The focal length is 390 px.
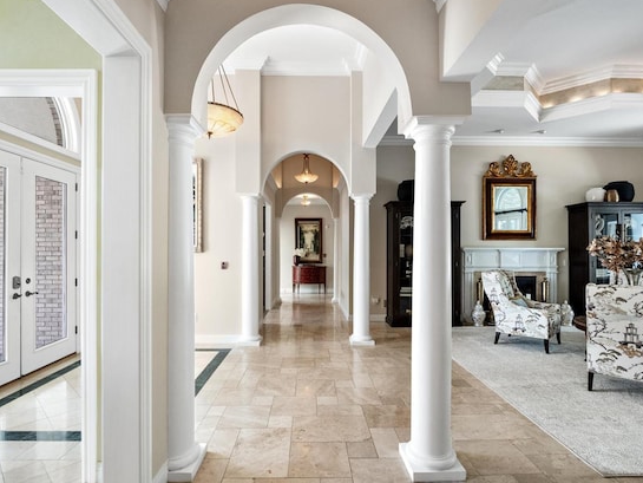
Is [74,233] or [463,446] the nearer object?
[463,446]

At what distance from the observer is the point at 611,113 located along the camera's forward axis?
17.8ft

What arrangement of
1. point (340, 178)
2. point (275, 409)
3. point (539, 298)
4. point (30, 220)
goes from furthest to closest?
point (340, 178)
point (539, 298)
point (30, 220)
point (275, 409)

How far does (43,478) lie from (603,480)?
3.24 m

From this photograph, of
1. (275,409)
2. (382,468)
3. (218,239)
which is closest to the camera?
(382,468)

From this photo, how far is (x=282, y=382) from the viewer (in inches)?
153

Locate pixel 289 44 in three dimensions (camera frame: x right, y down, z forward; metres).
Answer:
(-0.39, -2.40, 4.81)

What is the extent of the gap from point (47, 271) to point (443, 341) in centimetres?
414

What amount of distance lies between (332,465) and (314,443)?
0.29m

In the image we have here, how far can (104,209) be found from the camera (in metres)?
1.96

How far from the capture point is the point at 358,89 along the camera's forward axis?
5387 mm

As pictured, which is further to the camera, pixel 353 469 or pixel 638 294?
pixel 638 294

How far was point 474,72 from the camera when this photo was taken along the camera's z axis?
2241mm

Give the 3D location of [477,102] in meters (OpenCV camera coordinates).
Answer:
(2.04, -1.82, 5.16)

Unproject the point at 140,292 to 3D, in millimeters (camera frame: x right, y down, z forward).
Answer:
(-904, 255, 1964)

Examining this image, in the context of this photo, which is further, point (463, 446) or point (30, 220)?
point (30, 220)

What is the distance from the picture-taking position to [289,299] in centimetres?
1020

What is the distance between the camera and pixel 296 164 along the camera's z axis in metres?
9.24

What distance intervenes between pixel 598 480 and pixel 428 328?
4.21 feet

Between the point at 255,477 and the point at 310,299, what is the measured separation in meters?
7.93

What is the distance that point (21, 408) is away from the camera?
3.22 meters

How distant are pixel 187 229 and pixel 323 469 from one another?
5.44 feet

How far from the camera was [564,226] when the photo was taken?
6800 millimetres
